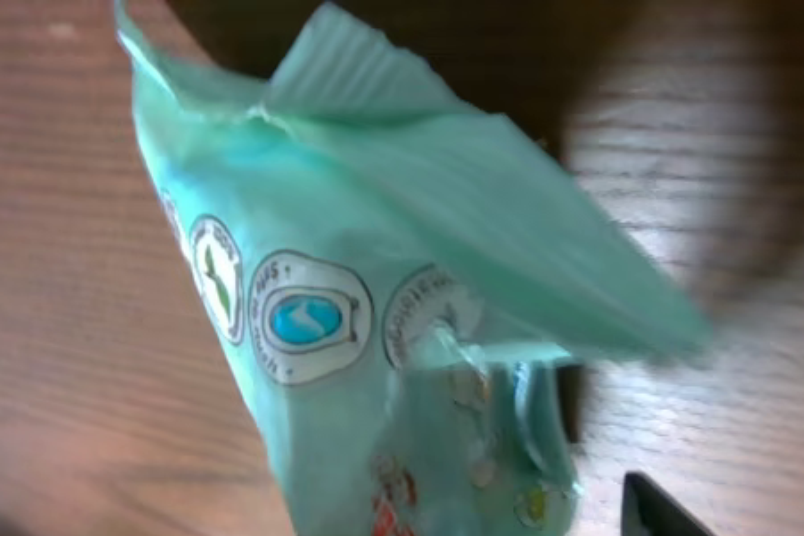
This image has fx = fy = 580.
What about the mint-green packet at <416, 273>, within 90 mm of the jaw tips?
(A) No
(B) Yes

(B) Yes

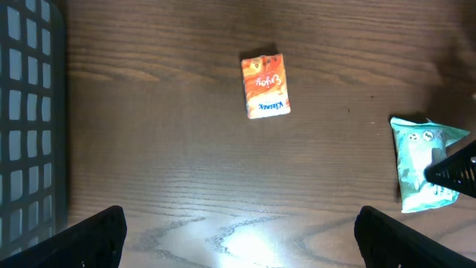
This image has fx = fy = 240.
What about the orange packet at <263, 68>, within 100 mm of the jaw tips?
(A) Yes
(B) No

(B) No

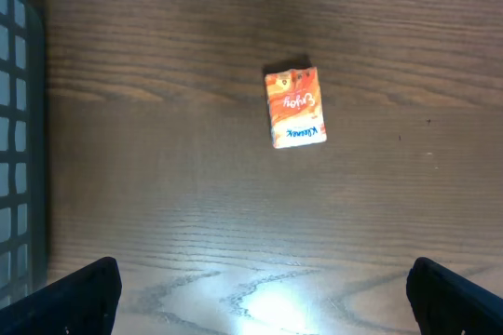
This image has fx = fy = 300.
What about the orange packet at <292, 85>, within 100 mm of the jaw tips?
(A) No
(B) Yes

(A) No

